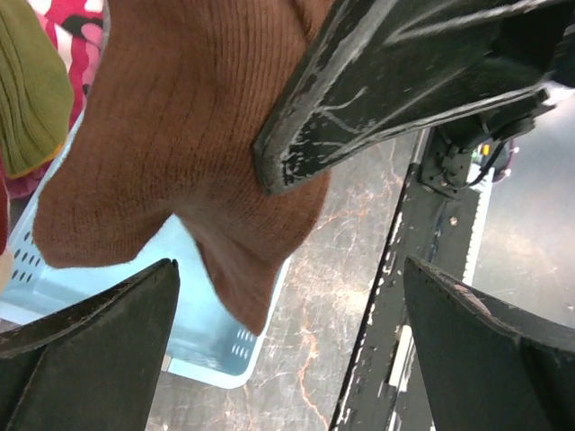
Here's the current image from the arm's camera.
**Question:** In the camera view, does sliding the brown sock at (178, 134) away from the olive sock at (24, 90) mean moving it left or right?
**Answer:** right

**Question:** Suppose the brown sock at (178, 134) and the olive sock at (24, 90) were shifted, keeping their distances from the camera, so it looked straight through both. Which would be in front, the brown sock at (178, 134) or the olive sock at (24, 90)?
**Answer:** the brown sock

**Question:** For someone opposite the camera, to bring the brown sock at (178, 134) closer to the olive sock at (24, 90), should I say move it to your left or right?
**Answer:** right

